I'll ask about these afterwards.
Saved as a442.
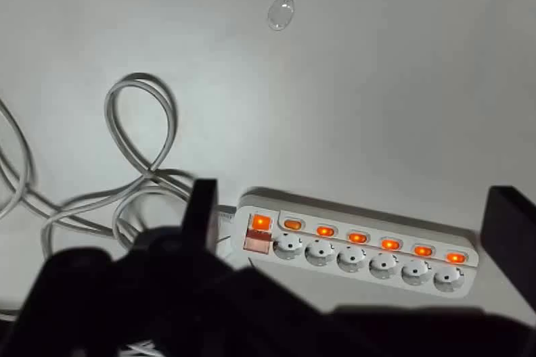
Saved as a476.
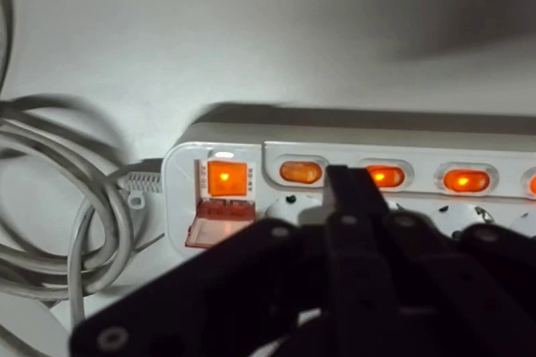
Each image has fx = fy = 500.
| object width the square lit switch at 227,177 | 22 mm. |
